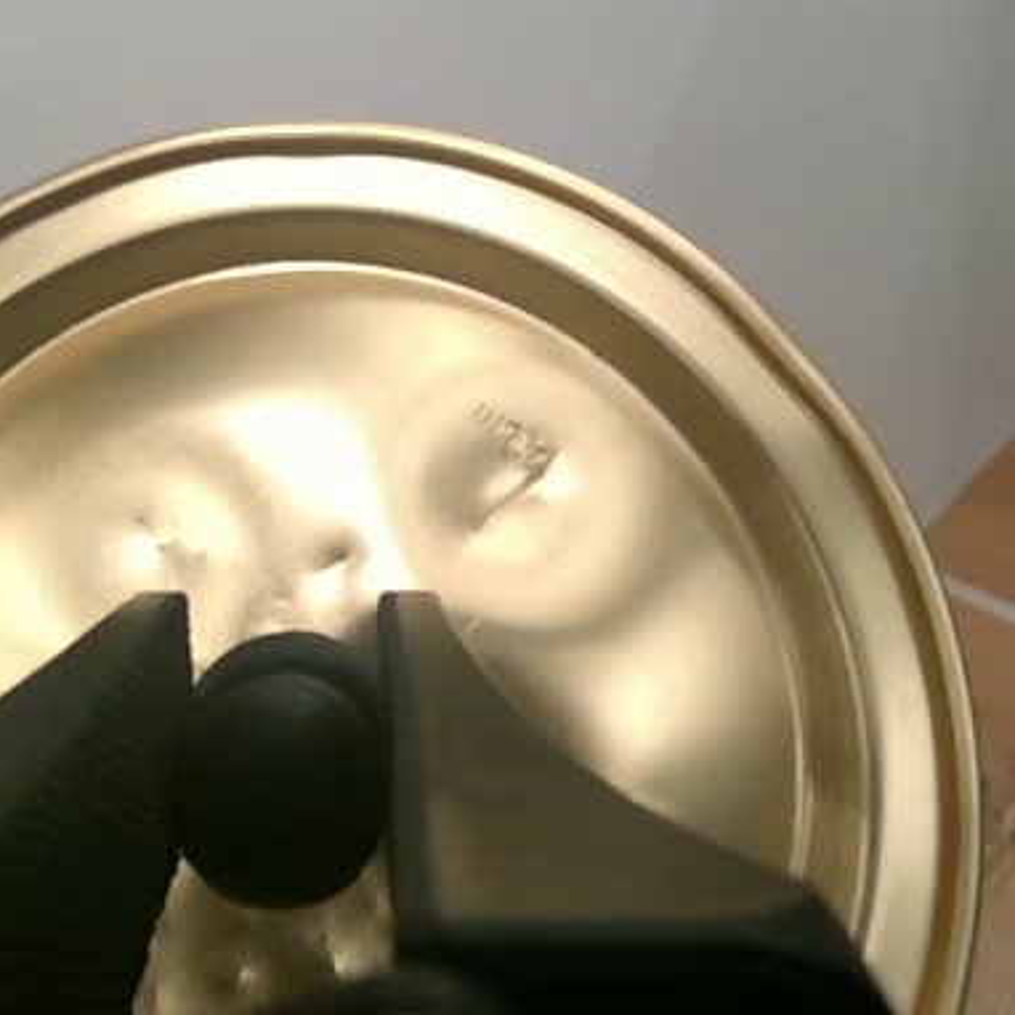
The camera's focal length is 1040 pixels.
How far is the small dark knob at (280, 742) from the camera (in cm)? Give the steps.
Actual span ≈ 3.0 cm
Edge pixels: (280, 636), (280, 907)
Span in pixels = 907 - 636 = 271 px
Depth = focal length · actual span / span in pixels = 1040 · 3.0 / 271 = 11.5 cm
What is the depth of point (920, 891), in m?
0.125
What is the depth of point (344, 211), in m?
0.147
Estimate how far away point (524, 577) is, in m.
0.144
